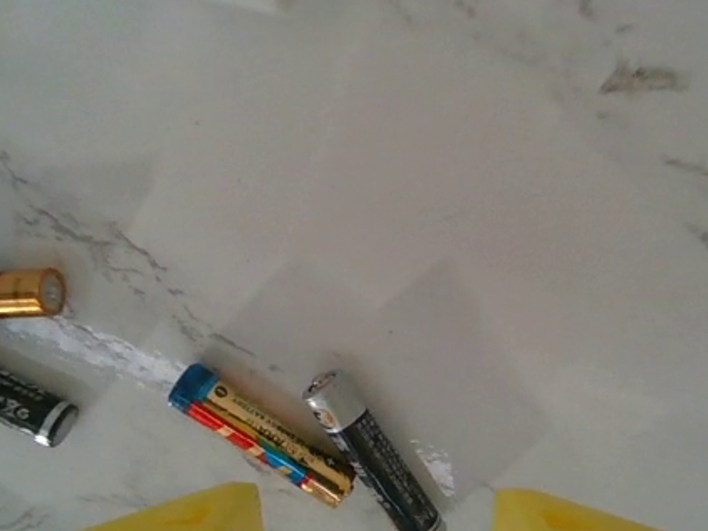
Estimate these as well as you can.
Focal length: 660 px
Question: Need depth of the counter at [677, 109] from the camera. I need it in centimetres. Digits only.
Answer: 11.7

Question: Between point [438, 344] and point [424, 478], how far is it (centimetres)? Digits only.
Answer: 3.1

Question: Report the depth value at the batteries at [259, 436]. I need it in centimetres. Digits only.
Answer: 13.7

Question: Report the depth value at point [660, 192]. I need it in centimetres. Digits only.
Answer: 12.1

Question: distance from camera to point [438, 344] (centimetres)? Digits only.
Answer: 13.4

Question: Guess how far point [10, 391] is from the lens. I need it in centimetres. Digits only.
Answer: 14.4

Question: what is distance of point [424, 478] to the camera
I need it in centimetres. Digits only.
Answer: 14.3

